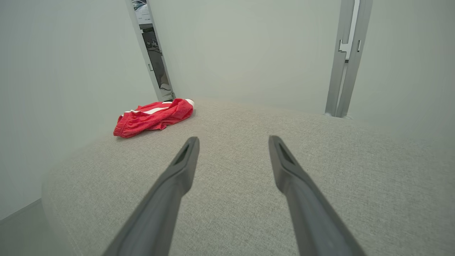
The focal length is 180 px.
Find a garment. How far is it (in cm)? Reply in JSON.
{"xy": [152, 116], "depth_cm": 44.8}
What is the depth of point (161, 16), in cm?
99.0
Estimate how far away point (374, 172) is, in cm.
24.2
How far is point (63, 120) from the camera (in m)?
0.71
